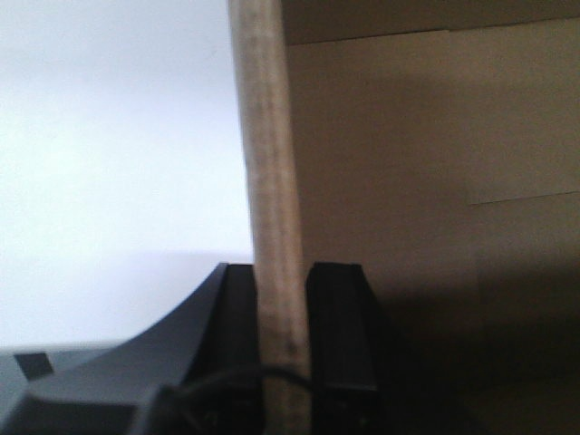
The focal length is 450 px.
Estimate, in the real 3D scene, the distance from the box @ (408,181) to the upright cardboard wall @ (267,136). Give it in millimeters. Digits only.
244
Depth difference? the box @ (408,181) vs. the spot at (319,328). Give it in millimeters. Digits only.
221
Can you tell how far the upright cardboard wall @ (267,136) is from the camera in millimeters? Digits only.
82
